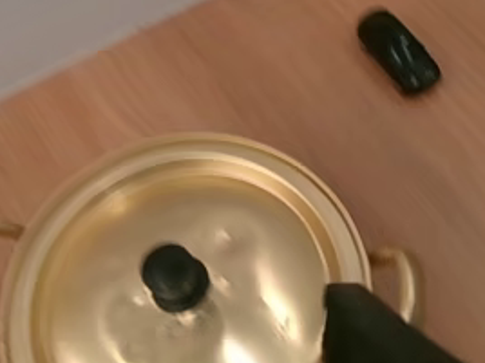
<question>What would you say the width of the black knob at (174,277) is in millimetres?</question>
<answer>~30 mm</answer>
<question>How far into the scene is the lid at (163,313), counting from the camera in millimetres?</question>
<answer>~315 mm</answer>
<question>What is the distance between the camera and the black knob at (174,277) in millimetres?</question>
<answer>~296 mm</answer>
<question>Give me the direct distance from the black knob at (174,277) to the lid at (163,313). [millimetres]</question>
<answer>~28 mm</answer>
